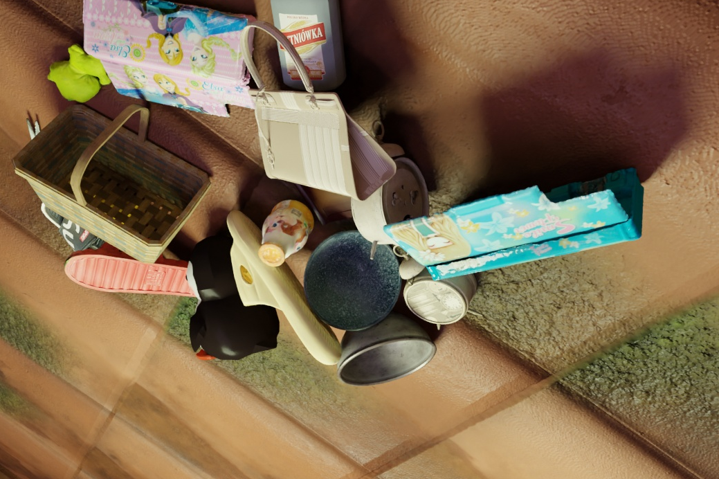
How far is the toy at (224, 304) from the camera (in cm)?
97.2
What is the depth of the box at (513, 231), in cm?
67.0
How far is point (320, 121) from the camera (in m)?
0.668
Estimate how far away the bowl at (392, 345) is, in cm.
91.7
